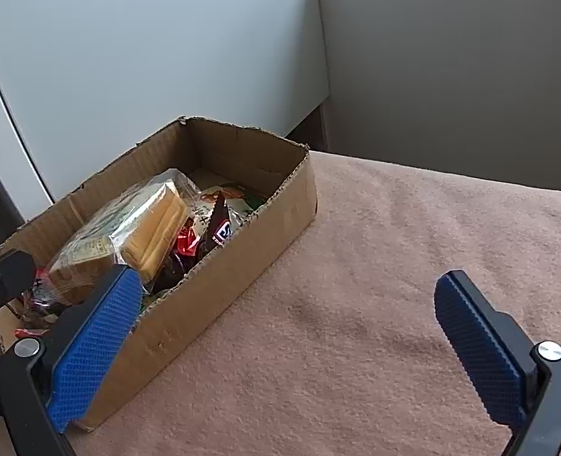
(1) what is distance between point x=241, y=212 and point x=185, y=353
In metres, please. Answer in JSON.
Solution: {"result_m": 0.126}
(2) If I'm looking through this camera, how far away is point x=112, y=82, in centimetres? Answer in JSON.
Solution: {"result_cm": 35.8}
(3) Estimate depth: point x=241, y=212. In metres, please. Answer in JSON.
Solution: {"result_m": 0.309}
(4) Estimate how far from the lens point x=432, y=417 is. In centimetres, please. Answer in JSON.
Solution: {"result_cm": 18.1}
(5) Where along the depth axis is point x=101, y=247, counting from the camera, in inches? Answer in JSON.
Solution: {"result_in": 8.5}
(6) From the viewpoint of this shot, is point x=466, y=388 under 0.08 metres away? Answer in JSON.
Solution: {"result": false}
